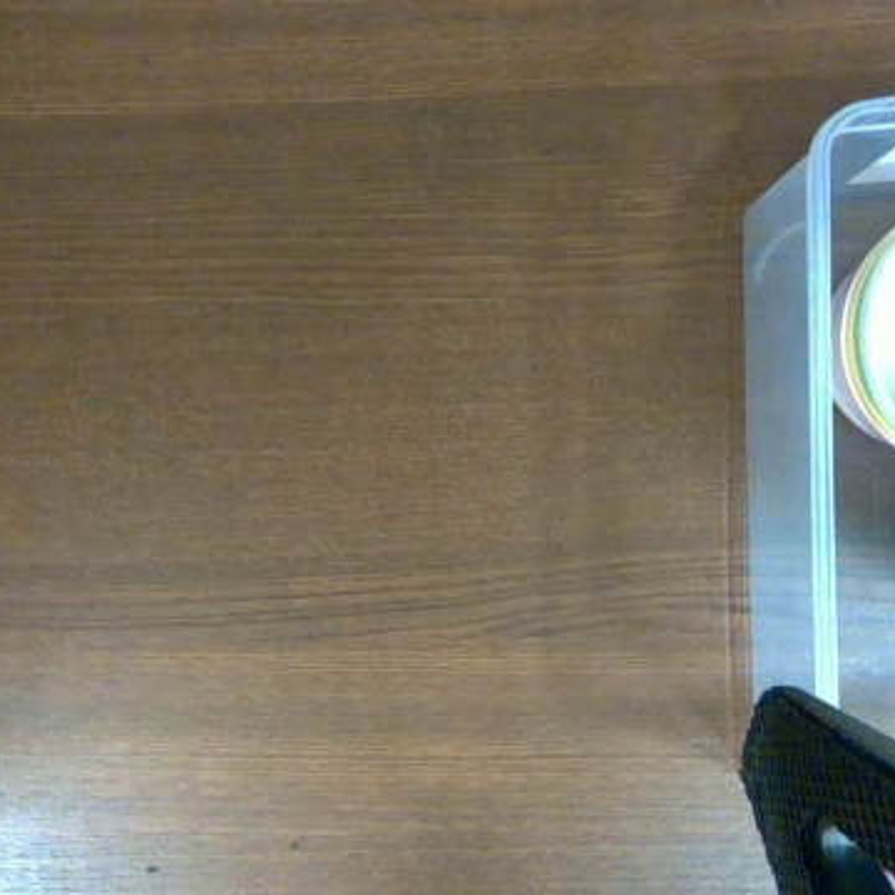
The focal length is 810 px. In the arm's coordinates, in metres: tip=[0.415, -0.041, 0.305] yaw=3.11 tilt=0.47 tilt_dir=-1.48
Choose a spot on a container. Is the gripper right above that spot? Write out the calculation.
Container: pixel (861, 635)
Going straight down, the gripper lands at: (406, 523)
Error right in the picture ≈ 0.227 m
Error up in the picture ≈ -0.052 m
Picture right, in the arm's axes = (cos(yaw), sin(yaw)) = (cos(3.11), sin(3.11)) = (-1.000, 0.032)
Picture up, in the arm's axes = (-sin(yaw), cos(yaw)) = (-0.032, -1.000)
Move = error right × picture right + error up × picture up = 0.227 × (-1.000, 0.032) + (-0.052) × (-0.032, -1.000) = (-0.225, 0.059) m
Target = tip + move = (0.415, -0.041) + (-0.225, 0.059) = (0.190, 0.018) m
Length of the move = √((-0.225)² + 0.059²) = 0.233 m
Lined up (within 0.02 m)? 0.233 ≥ 0.02, so no
